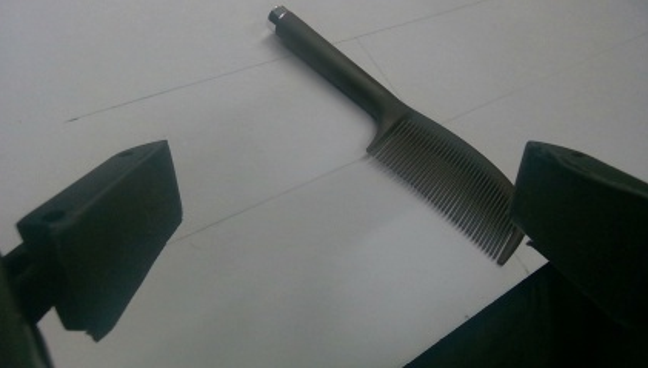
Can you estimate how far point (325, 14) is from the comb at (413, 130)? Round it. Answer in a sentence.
It comes to 0.12 m.
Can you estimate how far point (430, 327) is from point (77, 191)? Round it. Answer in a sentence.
It comes to 0.17 m.
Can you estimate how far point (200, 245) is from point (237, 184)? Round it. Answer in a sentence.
It comes to 0.04 m.
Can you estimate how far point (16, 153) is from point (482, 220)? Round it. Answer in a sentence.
It comes to 0.27 m.
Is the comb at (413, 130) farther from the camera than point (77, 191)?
yes
